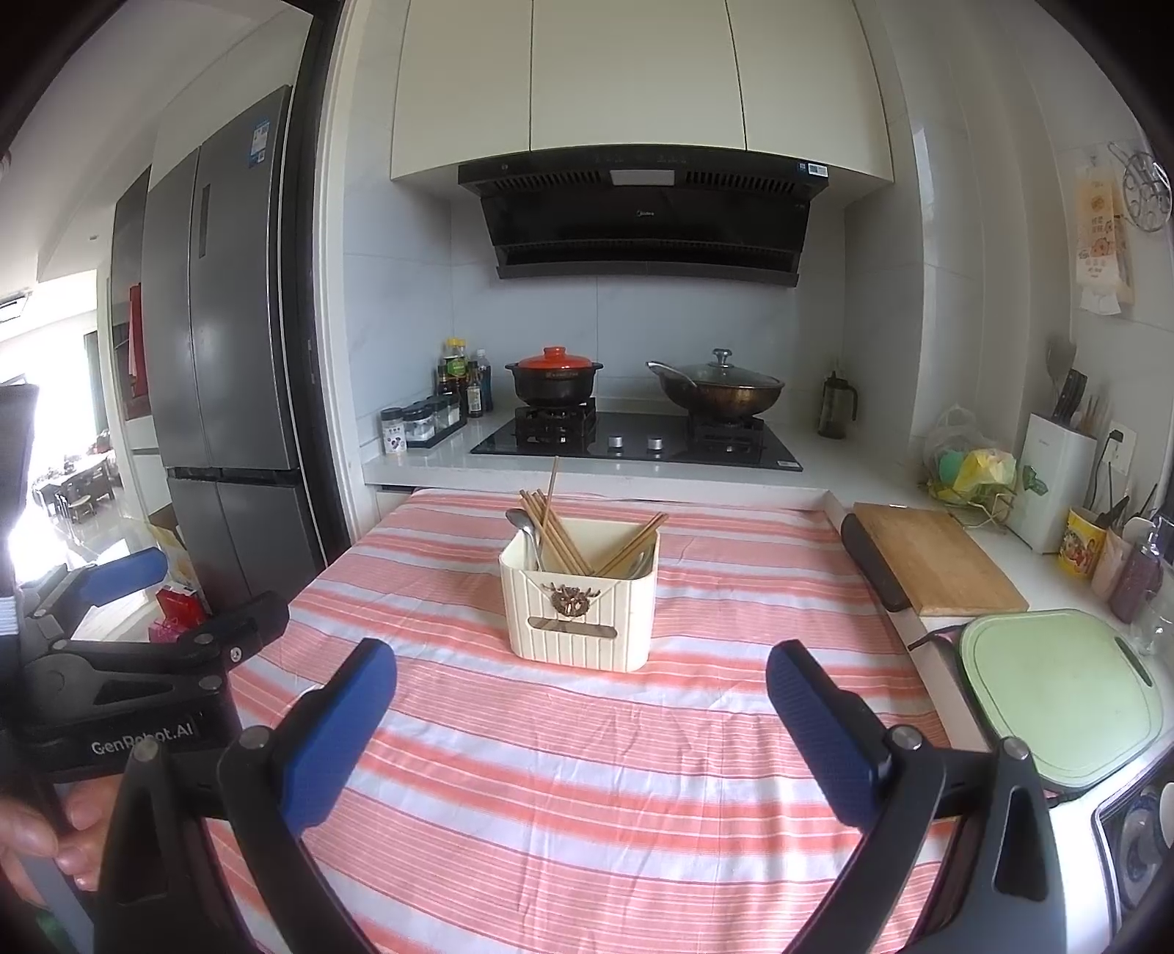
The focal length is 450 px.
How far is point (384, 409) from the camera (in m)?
1.06
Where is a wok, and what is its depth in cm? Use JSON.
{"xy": [719, 389], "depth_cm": 94.5}
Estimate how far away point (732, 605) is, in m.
0.58
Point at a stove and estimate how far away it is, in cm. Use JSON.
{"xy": [540, 432], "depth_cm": 111.4}
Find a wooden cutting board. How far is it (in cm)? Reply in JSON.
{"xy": [943, 571], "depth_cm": 48.1}
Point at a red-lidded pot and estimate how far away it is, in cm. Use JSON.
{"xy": [552, 379], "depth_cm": 107.3}
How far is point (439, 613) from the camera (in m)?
0.58
